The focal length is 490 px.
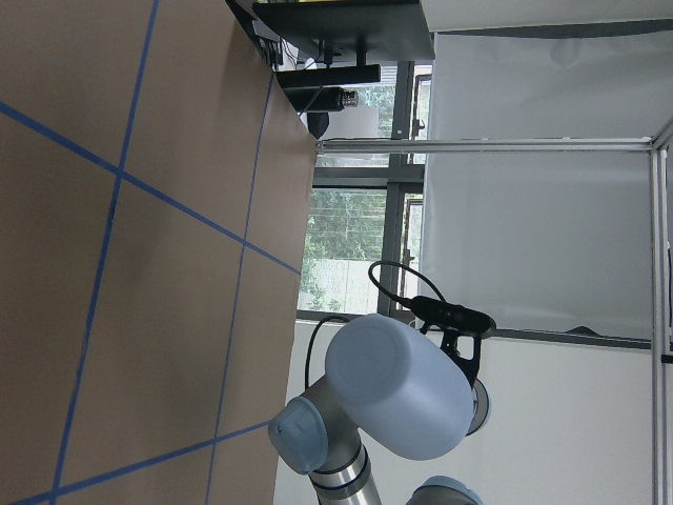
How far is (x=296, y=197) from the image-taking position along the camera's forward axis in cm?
131.7

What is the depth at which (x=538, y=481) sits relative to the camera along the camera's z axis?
7.347 feet

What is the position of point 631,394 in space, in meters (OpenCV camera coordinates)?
(1.349, 0.638, 2.225)

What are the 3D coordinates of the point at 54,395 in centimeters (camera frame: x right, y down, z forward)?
(-32.1, 16.0, 55.4)

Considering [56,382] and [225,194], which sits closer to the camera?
[56,382]

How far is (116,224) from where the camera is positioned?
639mm

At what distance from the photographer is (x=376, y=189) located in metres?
2.961

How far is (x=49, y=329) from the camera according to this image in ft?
1.783

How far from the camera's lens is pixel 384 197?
2.949 metres

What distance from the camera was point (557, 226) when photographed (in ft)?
8.269

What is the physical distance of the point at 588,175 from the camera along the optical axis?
8.303 feet

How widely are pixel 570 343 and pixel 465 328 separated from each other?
2.166 meters

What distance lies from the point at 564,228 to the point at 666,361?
4.981 ft

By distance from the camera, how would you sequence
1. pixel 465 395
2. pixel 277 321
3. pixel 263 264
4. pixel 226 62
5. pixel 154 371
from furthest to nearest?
pixel 277 321 → pixel 263 264 → pixel 226 62 → pixel 154 371 → pixel 465 395

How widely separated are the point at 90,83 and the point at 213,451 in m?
0.691

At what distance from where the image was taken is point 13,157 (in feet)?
1.594

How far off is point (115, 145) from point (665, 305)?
118.6cm

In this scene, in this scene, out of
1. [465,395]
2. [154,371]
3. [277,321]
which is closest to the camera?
[465,395]

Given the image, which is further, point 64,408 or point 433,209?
point 433,209

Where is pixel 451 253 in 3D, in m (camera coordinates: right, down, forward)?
(0.615, -0.008, 2.607)

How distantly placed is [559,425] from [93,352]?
222.6 cm

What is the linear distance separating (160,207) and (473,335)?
49.0cm

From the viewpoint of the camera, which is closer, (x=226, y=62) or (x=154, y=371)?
(x=154, y=371)
